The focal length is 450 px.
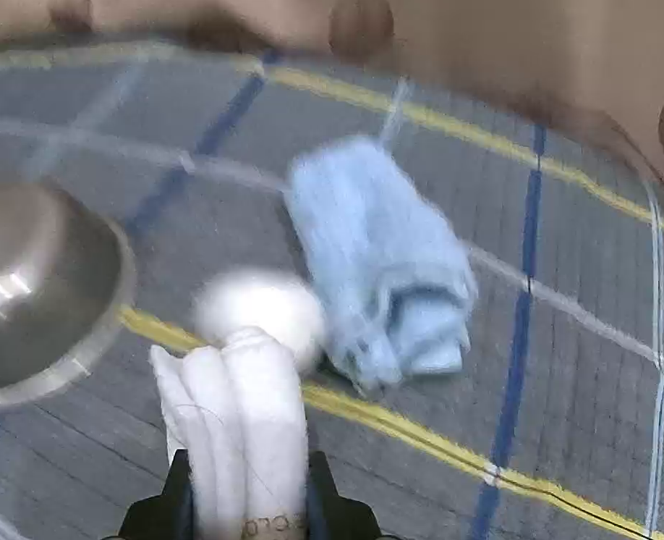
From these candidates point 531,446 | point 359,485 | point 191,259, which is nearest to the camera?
point 359,485

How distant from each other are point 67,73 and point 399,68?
27.9cm

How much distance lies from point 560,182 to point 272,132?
0.198m

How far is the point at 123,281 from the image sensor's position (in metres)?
0.193

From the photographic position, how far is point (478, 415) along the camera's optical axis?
0.579 feet

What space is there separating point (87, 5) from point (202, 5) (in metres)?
0.133

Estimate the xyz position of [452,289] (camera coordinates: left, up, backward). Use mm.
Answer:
(-43, -6, -156)

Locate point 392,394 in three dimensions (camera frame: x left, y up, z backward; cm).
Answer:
(-2.5, -4.9, -17.6)

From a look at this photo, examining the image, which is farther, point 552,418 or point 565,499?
point 552,418

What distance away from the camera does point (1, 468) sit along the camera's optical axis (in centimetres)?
12.8

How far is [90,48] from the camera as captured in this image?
34.1 centimetres

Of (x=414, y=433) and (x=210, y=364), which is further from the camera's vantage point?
(x=414, y=433)

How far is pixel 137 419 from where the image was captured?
0.154 meters

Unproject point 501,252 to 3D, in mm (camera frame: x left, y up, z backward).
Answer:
(-96, 13, -240)

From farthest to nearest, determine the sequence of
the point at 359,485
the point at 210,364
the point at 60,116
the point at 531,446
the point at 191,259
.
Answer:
1. the point at 60,116
2. the point at 191,259
3. the point at 531,446
4. the point at 359,485
5. the point at 210,364

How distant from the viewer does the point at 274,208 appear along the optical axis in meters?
0.237

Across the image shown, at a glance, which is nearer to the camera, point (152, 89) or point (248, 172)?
point (248, 172)

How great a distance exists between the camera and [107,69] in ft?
1.039

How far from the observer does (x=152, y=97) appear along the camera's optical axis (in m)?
0.293

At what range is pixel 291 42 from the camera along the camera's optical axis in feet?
1.052

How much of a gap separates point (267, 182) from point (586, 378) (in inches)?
7.95

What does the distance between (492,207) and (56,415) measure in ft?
0.846

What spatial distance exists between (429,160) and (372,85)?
8.4 centimetres
